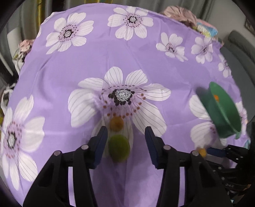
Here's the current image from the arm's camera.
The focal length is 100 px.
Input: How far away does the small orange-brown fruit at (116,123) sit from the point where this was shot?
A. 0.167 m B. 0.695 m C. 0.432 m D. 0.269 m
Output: A
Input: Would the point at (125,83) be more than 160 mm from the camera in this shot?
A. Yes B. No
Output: A
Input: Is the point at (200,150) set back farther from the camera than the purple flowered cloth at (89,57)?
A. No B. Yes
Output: A
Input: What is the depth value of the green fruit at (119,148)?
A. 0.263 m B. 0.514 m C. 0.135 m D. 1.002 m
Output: C
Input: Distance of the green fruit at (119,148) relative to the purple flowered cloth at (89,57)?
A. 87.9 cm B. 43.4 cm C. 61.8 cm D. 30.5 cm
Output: D
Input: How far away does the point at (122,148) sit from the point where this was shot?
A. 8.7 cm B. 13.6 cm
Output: B
